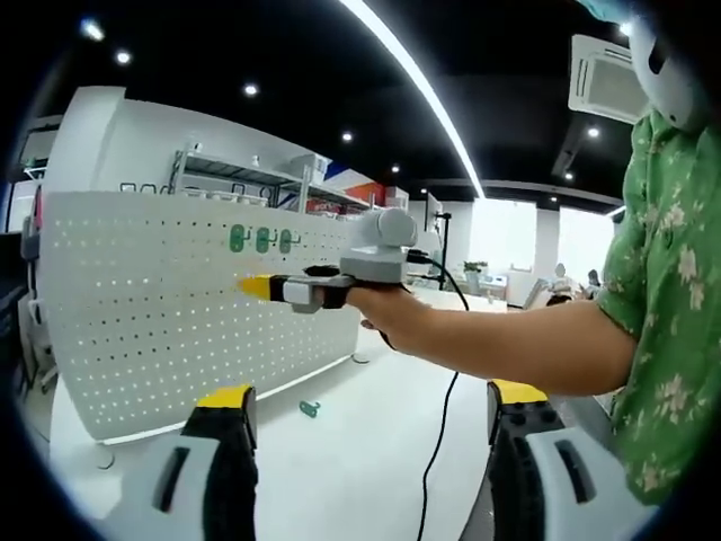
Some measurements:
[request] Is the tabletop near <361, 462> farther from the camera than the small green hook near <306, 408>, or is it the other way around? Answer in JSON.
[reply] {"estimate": "small green hook"}
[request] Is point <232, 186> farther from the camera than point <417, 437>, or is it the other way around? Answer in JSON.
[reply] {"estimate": "point <232, 186>"}
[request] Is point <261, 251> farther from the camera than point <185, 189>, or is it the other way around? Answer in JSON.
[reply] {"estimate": "point <185, 189>"}
